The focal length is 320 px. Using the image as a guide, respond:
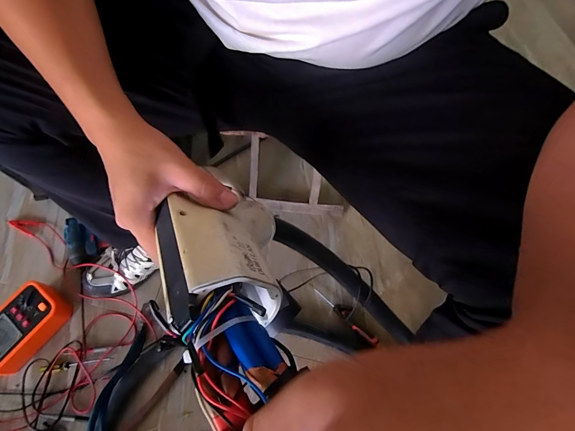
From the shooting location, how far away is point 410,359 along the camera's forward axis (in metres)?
0.11

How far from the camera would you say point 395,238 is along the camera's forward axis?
1.146 feet

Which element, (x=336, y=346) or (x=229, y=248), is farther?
(x=336, y=346)

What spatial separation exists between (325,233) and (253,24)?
20.21 inches

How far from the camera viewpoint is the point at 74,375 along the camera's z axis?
0.60 m

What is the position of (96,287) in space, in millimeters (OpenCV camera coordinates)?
(-392, 148, 618)

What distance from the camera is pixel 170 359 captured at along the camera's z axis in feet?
2.02

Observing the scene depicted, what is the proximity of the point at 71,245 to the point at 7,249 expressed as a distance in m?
0.20

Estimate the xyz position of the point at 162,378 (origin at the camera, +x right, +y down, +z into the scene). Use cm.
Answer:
(-24.6, 31.8, 60.4)

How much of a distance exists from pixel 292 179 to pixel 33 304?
624 millimetres

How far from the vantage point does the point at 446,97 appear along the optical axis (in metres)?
0.33

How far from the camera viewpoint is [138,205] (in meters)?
0.25

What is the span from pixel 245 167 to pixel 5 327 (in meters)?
0.62

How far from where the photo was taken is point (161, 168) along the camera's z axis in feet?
0.83

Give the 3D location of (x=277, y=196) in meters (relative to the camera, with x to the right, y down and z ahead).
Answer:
(-0.031, -0.047, 0.810)

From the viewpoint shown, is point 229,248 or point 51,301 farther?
point 51,301

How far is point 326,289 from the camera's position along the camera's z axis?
2.274 feet

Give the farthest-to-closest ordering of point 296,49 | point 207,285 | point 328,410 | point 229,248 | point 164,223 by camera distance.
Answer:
1. point 296,49
2. point 164,223
3. point 229,248
4. point 207,285
5. point 328,410

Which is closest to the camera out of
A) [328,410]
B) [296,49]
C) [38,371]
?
[328,410]

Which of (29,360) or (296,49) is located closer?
(296,49)

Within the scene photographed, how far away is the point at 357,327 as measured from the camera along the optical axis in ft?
2.15

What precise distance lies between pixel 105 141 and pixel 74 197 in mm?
239

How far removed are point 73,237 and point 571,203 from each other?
785 millimetres
